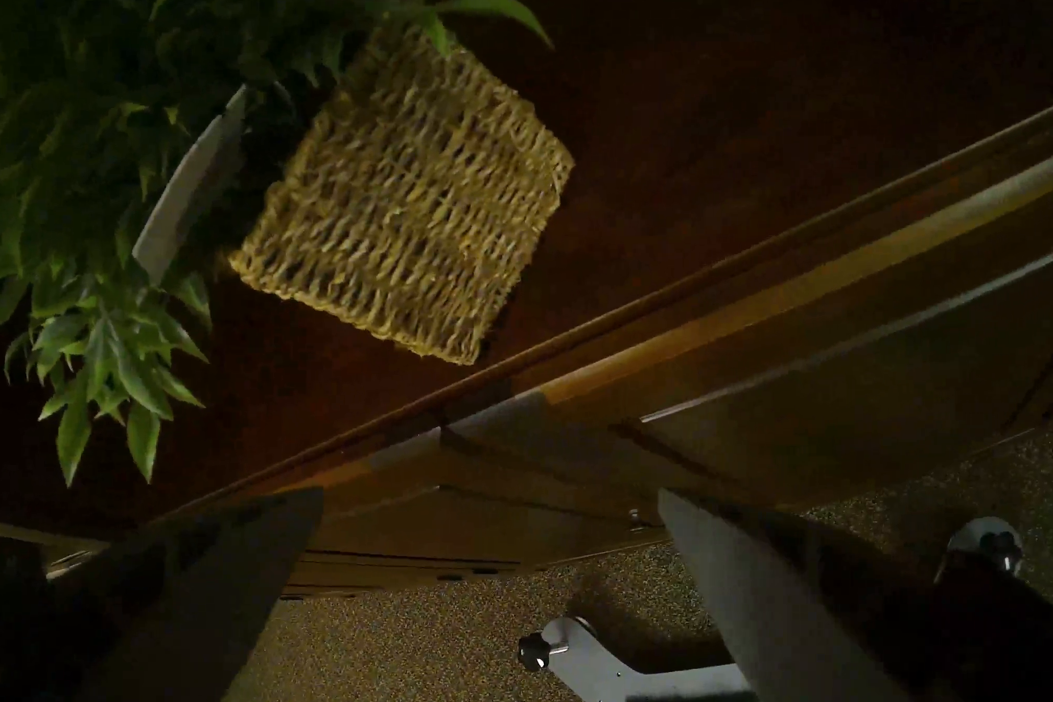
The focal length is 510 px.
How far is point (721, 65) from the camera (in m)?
0.211
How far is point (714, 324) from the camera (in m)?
0.194
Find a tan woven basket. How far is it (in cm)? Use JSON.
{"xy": [408, 212], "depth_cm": 19.9}
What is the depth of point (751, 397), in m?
0.264
